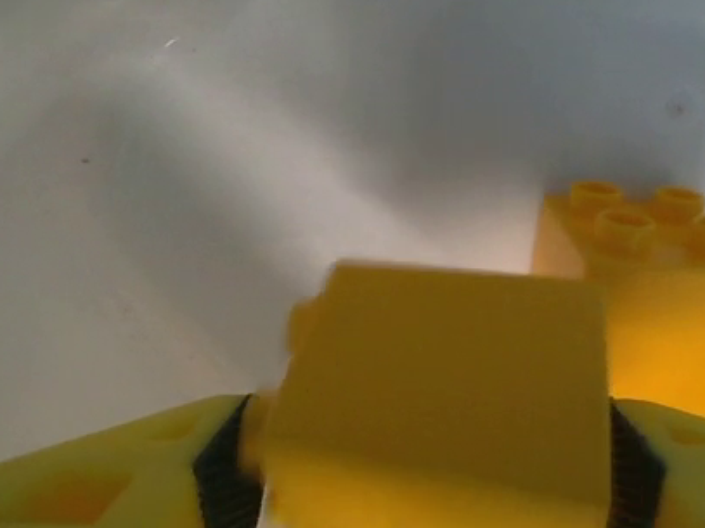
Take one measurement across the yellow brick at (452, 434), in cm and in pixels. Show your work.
Physical span ≈ 4.0 cm
Edge pixels: (266, 424), (610, 444)
Apparent span = sqrt((610 - 266)^2 + (444 - 424)^2) = 345 px
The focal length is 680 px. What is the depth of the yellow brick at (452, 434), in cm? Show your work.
Depth = focal length * physical span / apparent span = 680 * 4.0 / 345 = 7.9 cm
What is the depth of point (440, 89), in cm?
12.6
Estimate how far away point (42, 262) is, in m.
0.110
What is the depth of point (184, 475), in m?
0.066
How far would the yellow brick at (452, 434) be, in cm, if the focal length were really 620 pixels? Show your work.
Depth = focal length * physical span / apparent span = 620 * 4.0 / 345 = 7.2 cm
